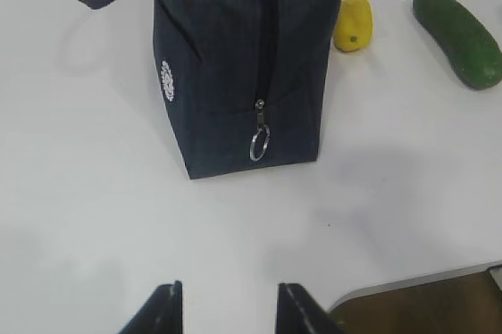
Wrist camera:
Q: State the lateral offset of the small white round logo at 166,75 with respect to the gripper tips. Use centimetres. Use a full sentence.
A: The arm's lateral step to align the jaws with the small white round logo at 166,75 is 5.5 cm left.
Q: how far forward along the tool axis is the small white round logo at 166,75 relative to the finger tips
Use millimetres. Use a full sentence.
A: The approach-axis offset between the TCP and the small white round logo at 166,75 is 318 mm.
